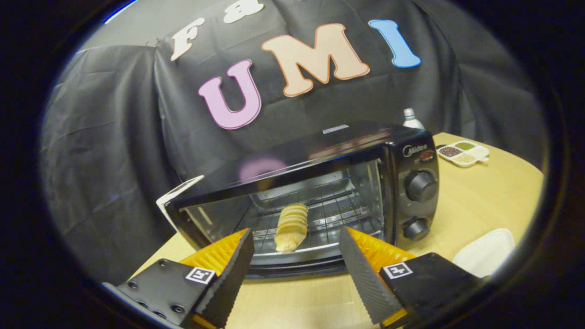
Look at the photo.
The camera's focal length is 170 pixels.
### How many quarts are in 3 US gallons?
There are 12 quarts in 3 US gallons.

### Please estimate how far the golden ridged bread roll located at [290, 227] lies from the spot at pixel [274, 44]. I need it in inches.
27.5

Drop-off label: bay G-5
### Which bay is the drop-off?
Bay G-5

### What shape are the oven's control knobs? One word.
Round

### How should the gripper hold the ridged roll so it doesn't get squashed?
Gently, by its sides

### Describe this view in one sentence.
A two-fingered gripper faces a small black toaster oven on a light wooden table, with a ridged roll-like item inside and colorful letters on a dark cloth behind.

